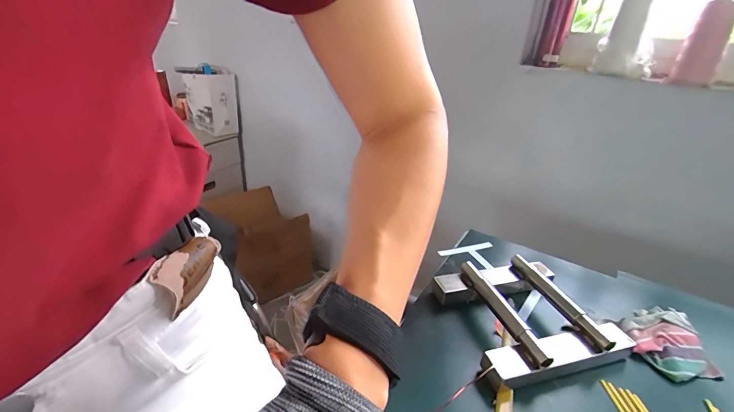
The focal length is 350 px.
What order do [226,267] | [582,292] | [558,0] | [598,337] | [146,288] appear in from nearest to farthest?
[146,288] → [226,267] → [598,337] → [582,292] → [558,0]

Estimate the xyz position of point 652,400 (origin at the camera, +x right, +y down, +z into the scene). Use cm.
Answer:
(32.8, 22.4, 40.5)

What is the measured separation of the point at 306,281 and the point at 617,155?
4.160 feet

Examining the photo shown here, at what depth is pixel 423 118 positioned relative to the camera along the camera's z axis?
0.254m

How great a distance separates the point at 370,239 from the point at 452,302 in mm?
363

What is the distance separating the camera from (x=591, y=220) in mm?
1277

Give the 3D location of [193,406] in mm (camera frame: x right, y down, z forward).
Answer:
(-155, 179, 315)

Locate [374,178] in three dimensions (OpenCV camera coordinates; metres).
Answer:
(0.005, -0.020, 0.254)

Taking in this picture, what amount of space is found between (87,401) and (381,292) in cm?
19.5

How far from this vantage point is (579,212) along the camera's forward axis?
1.319 m

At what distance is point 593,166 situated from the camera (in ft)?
3.850

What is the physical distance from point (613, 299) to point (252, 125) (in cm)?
139.6

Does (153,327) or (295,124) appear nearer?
(153,327)

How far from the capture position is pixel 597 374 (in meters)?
0.427

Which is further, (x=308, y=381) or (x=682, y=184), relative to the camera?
(x=682, y=184)

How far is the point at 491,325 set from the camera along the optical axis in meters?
0.500

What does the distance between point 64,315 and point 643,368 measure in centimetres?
59.5

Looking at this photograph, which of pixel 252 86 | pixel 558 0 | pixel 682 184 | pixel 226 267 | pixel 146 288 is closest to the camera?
pixel 146 288

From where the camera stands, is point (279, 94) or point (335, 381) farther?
point (279, 94)

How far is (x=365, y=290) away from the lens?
0.625 feet

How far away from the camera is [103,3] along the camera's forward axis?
0.131 meters

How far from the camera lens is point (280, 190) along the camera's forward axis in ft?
5.210

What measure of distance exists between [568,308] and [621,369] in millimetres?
94
